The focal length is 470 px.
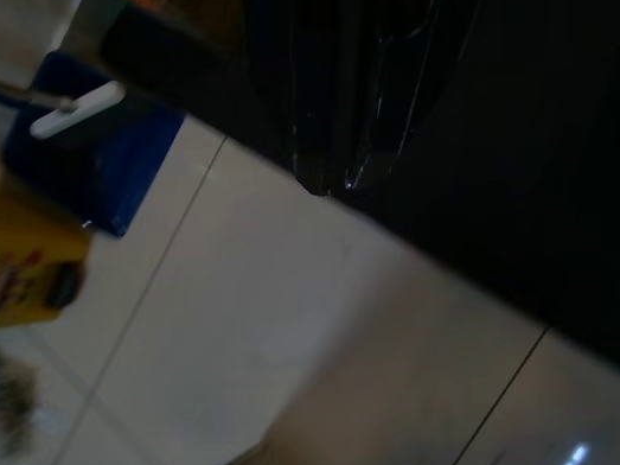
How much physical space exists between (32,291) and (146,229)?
22.6 centimetres

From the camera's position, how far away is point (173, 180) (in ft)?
2.71

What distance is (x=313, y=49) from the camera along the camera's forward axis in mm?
67

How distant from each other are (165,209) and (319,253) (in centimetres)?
30.6

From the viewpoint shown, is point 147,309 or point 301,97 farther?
point 147,309

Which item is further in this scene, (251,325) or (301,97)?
(251,325)

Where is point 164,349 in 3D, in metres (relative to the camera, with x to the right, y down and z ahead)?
(-0.257, 0.205, 0.817)

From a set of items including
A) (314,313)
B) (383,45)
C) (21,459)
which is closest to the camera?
(383,45)

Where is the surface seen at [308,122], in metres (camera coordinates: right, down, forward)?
(0.000, -0.018, 0.080)

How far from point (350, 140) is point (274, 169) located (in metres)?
0.67

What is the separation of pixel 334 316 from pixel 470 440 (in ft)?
0.81

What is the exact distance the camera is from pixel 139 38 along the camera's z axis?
85.4 centimetres

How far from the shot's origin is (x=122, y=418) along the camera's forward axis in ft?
2.75

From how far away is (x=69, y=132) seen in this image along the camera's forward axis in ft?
2.73

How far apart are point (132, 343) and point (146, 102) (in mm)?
429

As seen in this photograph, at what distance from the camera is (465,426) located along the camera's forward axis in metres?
0.63

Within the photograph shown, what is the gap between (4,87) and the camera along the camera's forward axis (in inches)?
28.85

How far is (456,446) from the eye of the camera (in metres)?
0.64

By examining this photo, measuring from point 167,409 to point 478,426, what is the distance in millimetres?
510

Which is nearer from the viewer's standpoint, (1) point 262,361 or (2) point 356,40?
(2) point 356,40

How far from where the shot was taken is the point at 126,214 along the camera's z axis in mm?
854

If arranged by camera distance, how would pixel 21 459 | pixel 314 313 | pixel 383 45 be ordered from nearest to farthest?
1. pixel 383 45
2. pixel 314 313
3. pixel 21 459

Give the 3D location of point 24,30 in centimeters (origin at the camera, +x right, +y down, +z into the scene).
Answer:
(-51.0, -36.1, 82.6)
